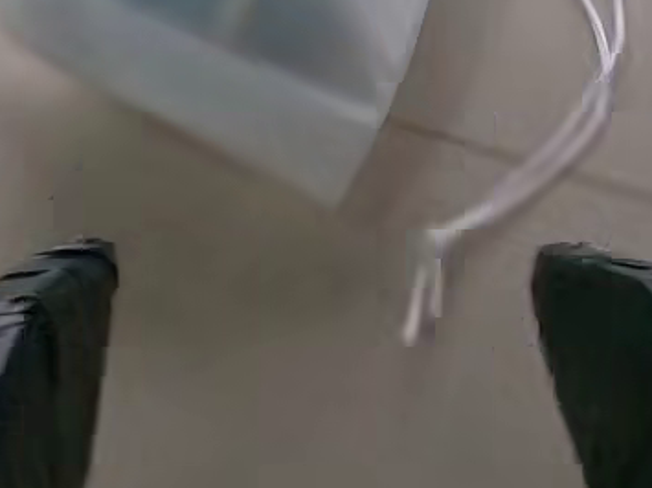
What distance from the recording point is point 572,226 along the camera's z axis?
0.806 feet

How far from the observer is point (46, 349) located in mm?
70

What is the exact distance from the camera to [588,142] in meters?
0.265

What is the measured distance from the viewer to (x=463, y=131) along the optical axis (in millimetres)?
277

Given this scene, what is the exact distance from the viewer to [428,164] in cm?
27.0

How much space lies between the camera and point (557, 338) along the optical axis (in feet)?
0.324

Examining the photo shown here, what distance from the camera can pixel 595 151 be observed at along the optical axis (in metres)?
0.262

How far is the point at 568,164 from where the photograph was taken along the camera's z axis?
261 millimetres

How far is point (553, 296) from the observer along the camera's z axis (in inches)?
3.90

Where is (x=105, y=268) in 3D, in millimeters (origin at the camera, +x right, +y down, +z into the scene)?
(-29, 3, 93)
